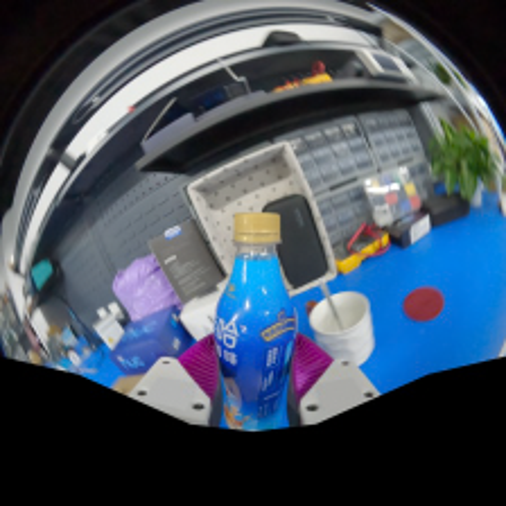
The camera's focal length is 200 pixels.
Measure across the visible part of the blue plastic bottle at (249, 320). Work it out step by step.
True size: about 4.4 cm
Endpoints: (215, 320), (297, 320)
Size in pixels = 297 - 215 = 82 px
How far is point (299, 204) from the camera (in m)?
0.422
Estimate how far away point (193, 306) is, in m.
0.472
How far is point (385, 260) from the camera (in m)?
0.421
